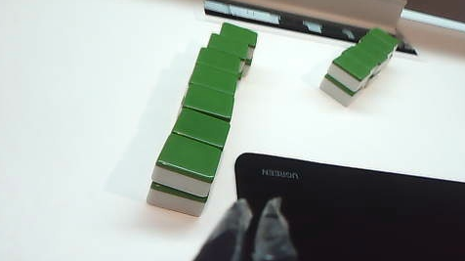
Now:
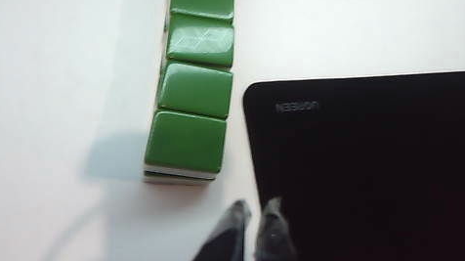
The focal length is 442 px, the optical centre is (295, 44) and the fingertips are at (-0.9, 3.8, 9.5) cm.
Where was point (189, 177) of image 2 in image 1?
[188, 194]
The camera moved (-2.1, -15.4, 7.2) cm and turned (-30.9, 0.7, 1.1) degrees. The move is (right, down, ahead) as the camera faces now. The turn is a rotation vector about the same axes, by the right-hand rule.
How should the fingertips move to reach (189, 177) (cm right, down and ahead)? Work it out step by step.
In image 1: (188, 194)
Lens distortion: small
Corrected for the turn = (188, 194) rotated by (30.9, -0.7, -1.1) degrees = (186, -49)
Parallax in y = -49 - 177 = -226 px
Pixels from centre = -49 - 44 = -93 px
Depth = (focal length * move down - pixels from centre * move ahead) / parallax = (442 * (-15.4) - (-93) * 7.2) / (-226) = (-6806.8 - (-669.6)) / (-226) = -6137.2 / (-226) = 27.2 cm
Right of the camera = (x - centre x) * depth / focal length = (189 - 295) * 27.2 / 442 = -6.5 cm
Down from the camera = (y - centre y) * depth / focal length = (177 - 44) * 27.2 / 442 = 8.2 cm
Offset = (right, down, depth) - fingertips = (-6.5, 8.2, 27.2) - (-0.9, 3.8, 9.5) = (-5.6, 4.4, 17.7) cm
Between the fingers? no
